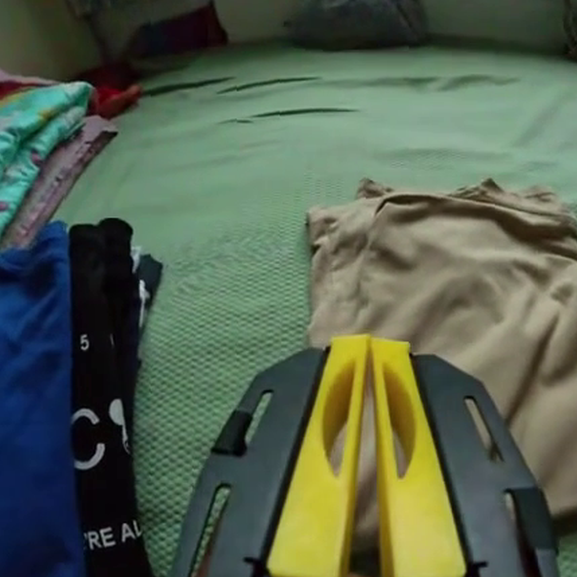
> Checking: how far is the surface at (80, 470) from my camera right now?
209 millimeters
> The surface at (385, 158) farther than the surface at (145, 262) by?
110 millimeters
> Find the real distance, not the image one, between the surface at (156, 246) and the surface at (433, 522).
442 millimeters
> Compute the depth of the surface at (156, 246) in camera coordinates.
449 millimeters
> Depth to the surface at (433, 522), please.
59 millimeters
